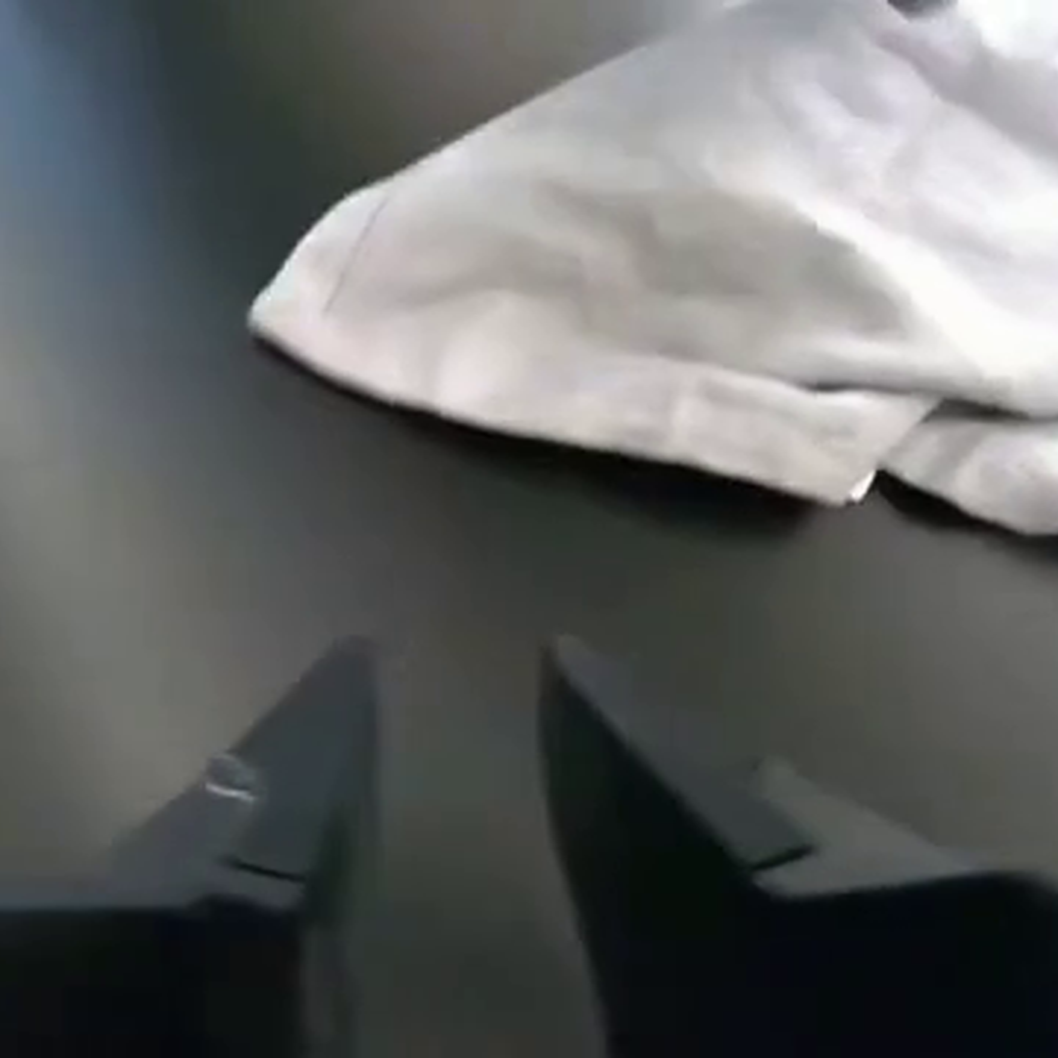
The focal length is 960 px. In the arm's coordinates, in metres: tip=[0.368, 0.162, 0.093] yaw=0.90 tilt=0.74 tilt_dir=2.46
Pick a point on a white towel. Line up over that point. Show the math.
White towel: pixel (612, 283)
Spot straight below the gripper: (435, 798)
Gap right in the picture: about 0.044 m
Gap up in the picture: about 0.123 m
Picture right, in the arm's axes = (cos(yaw), sin(yaw)) = (cos(0.90), sin(0.90)) = (0.622, 0.783)
Picture up, in the arm's axes = (-sin(yaw), cos(yaw)) = (-0.783, 0.622)
Move = gap right * picture right + gap up * picture up = 0.044 * (0.622, 0.783) + 0.123 * (-0.783, 0.622) = (-0.069, 0.111) m
Target = tip + move = (0.368, 0.162) + (-0.069, 0.111) = (0.299, 0.273) m
Distance to move = sqrt((-0.069)^2 + 0.111^2) = 0.131 m
Lined up before moving (within 0.02 m)? 0.131 >= 0.02, so no
